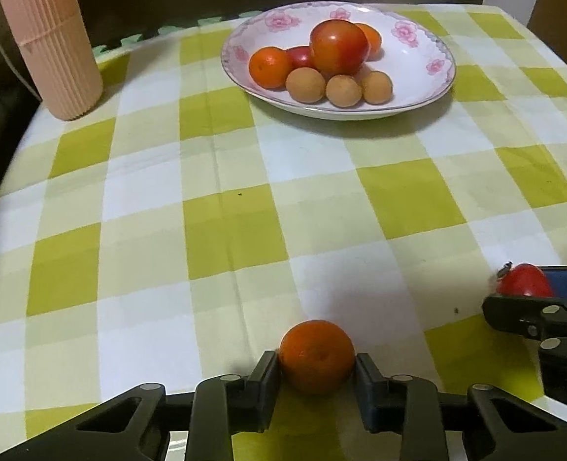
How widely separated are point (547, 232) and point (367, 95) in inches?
6.11

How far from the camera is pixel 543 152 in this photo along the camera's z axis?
9.28 inches

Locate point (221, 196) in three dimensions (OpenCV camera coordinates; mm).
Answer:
(-38, -21, 221)

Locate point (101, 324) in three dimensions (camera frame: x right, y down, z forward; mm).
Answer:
(-99, 47, 177)

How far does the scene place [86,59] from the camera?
25.3 cm

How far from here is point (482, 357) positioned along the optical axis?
158 mm

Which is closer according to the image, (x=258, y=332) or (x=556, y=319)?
(x=556, y=319)

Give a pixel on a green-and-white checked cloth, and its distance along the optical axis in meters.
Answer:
(231, 220), 0.211 meters

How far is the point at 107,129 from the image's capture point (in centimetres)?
26.8

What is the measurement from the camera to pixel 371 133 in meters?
0.247

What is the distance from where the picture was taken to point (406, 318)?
6.83 inches

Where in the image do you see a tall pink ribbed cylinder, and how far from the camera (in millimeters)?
[46,33], 205 millimeters

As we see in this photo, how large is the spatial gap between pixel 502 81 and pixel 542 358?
295mm

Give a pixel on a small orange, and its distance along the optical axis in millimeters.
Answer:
(317, 356), 133 millimeters

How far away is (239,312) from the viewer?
17.9 cm

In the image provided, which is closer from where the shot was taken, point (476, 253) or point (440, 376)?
point (440, 376)

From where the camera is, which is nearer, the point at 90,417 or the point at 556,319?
the point at 90,417

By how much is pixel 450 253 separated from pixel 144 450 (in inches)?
7.18

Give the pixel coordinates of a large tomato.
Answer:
[338, 48]

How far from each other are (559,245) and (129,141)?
0.310 m

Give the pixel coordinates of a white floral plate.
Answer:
[423,87]

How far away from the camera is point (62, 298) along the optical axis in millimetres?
186
